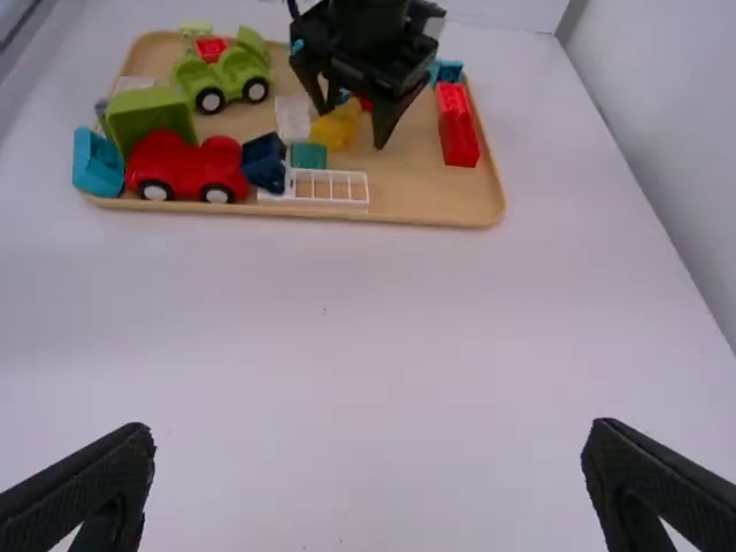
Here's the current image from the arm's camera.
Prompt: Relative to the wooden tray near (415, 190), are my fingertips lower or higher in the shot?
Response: lower

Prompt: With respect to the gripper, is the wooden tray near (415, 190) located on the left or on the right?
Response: right

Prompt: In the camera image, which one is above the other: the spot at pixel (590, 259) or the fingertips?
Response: the spot at pixel (590, 259)

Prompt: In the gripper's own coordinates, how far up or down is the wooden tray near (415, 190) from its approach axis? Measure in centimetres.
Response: down 3.8

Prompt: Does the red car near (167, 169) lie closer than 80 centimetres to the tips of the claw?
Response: yes

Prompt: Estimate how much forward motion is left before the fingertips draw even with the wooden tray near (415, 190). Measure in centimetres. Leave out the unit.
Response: 35.7

